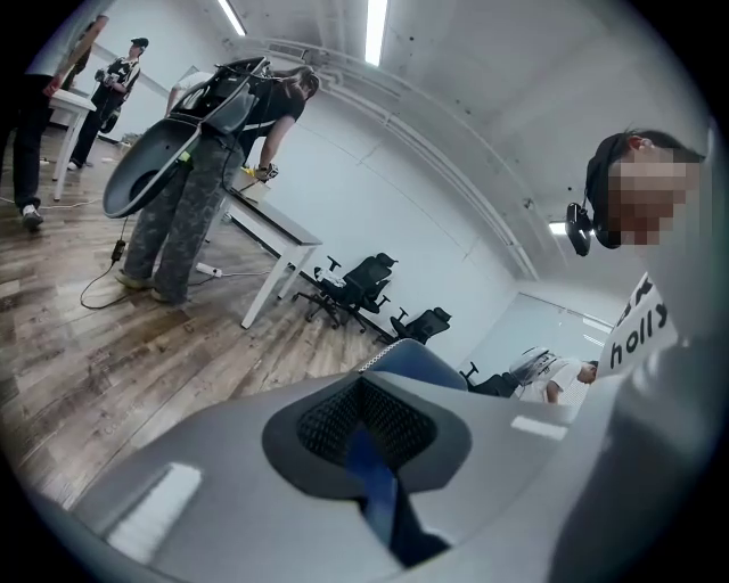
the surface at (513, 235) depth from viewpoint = 2.12 metres.
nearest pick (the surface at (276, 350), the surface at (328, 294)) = The surface at (276, 350).
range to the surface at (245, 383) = 0.75 metres.
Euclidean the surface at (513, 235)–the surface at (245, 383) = 3.60 metres.
